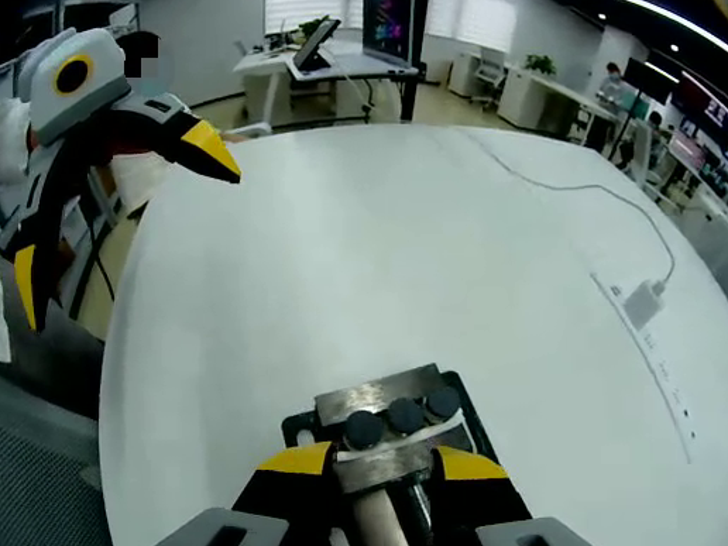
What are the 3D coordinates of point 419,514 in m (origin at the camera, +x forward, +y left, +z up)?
(0.122, -0.030, -0.131)

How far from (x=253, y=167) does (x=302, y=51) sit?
44.4cm

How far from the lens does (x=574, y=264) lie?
31.8 centimetres

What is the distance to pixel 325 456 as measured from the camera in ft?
0.291

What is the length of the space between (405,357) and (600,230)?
0.419m

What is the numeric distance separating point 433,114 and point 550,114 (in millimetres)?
1626

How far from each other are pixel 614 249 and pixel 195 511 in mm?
603

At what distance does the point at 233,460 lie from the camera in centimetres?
16.3

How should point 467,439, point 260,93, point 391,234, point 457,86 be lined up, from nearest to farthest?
point 467,439
point 391,234
point 260,93
point 457,86

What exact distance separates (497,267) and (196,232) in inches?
13.64

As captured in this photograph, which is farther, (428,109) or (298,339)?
(428,109)

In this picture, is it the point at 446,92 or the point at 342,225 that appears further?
the point at 446,92

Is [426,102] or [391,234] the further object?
[426,102]

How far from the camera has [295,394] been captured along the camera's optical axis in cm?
20.1

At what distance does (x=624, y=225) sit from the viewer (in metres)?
0.417

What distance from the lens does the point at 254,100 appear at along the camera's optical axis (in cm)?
219.9

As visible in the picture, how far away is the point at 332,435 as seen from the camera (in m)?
0.153

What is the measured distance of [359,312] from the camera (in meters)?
0.253

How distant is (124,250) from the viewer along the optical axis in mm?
1249

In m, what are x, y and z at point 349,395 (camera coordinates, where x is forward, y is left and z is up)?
(0.162, 0.009, -0.070)

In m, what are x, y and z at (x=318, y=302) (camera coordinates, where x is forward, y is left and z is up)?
(0.258, 0.040, -0.026)

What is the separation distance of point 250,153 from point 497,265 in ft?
1.385

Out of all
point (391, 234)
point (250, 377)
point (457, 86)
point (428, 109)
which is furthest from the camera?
point (457, 86)
